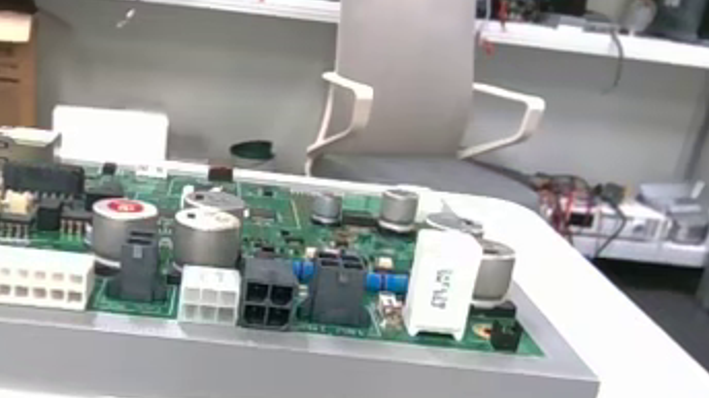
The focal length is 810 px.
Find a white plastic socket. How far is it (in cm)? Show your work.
Position in the image: (200, 293)
Edge pixels: (181, 294), (240, 297)
Size in the image = √((240 - 181)² + (297 - 294)²) = 59 px
True size ≈ 1.4 cm
Depth = focal length × true size / size in the image = 810 × 1.4 / 59 = 19.2 cm
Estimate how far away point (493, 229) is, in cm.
84.2
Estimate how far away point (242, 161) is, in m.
2.879
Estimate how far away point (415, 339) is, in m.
0.202
